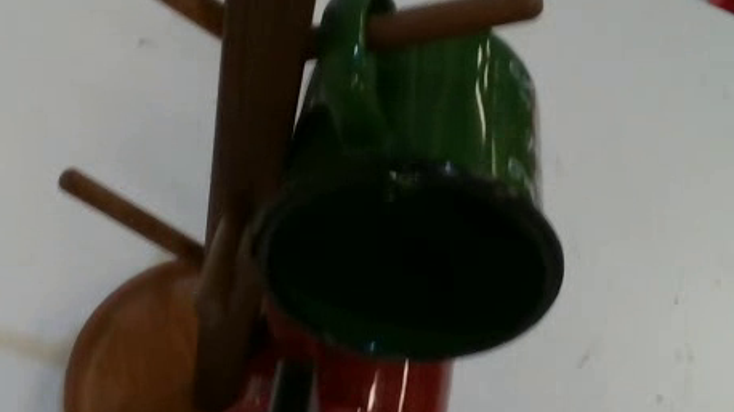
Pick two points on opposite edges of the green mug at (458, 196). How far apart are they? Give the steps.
Physical size ≈ 7.9 cm
Edges: (292, 143), (550, 226)
Size in the image = √((550 - 292)² + (226 - 143)²) = 271 px
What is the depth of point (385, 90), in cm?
26.7
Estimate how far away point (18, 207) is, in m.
0.54
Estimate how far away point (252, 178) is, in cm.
30.1
